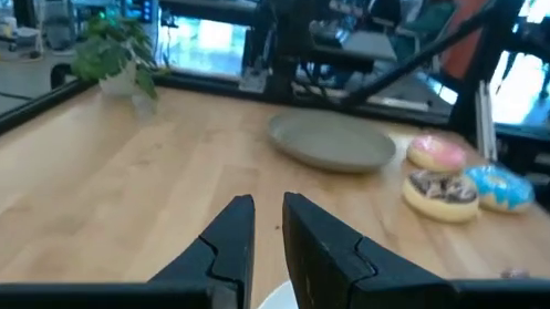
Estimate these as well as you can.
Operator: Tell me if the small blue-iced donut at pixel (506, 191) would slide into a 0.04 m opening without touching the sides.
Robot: no
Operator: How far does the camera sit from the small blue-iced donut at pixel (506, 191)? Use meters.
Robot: 0.441
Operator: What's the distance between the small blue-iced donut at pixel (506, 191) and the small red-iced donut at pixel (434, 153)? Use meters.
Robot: 0.104
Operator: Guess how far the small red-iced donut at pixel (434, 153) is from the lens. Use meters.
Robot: 0.524
